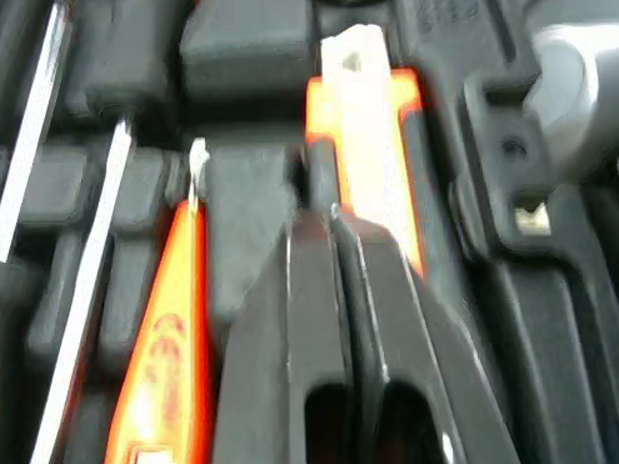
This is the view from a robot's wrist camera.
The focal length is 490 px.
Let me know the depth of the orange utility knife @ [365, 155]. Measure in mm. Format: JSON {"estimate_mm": 106}
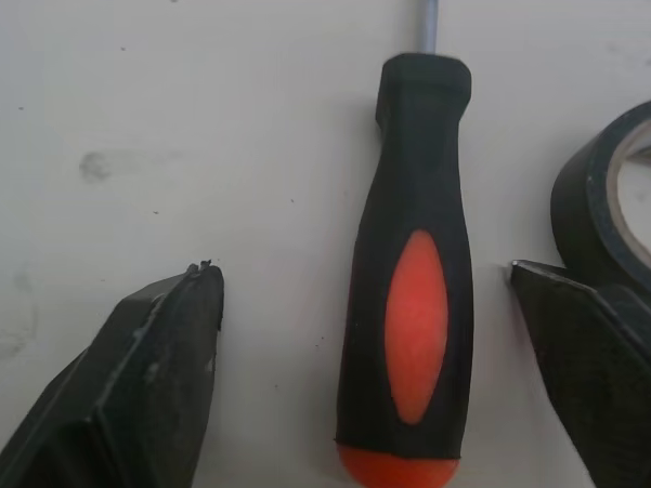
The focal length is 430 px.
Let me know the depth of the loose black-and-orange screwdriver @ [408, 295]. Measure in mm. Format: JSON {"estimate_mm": 80}
